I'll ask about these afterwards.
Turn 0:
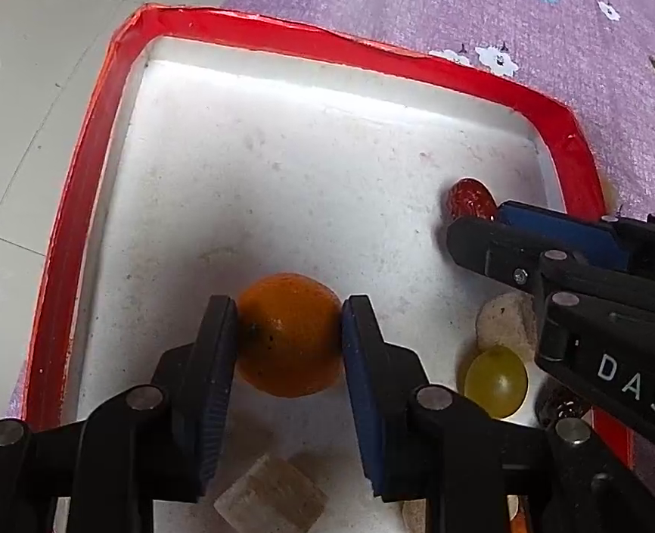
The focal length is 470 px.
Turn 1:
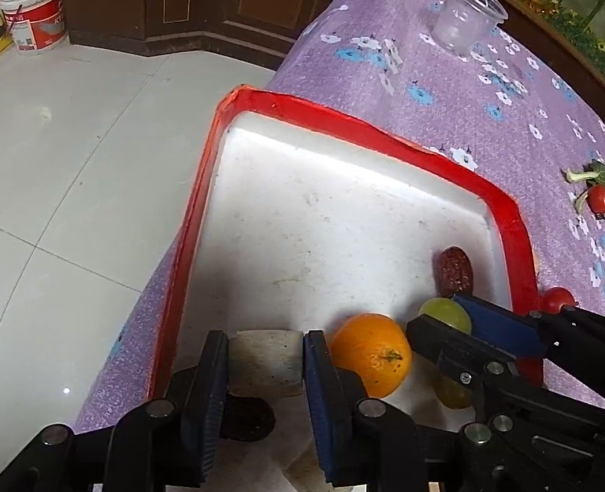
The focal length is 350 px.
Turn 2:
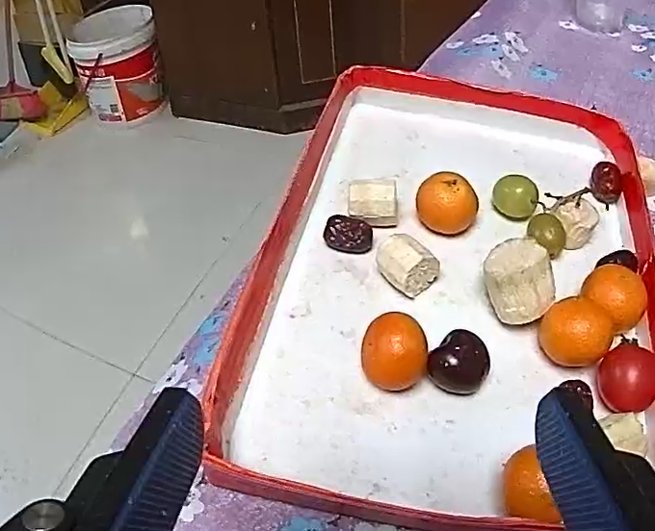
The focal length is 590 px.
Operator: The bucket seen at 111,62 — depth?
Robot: 68.2 in.
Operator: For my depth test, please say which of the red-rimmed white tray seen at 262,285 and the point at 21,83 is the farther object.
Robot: The point at 21,83.
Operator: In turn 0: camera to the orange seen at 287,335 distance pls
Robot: 4.9 in.
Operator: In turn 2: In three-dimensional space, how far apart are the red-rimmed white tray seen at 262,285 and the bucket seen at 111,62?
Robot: 67.5 in.
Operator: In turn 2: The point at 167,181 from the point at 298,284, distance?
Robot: 57.4 in.
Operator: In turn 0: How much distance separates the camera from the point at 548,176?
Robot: 8.3 in.
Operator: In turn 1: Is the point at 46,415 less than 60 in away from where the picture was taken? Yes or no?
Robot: Yes.
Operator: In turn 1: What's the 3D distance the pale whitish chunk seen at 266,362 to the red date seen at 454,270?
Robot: 4.5 in.
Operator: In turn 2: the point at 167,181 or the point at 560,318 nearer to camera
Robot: The point at 560,318.
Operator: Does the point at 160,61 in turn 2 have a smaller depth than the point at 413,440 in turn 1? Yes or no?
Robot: No.
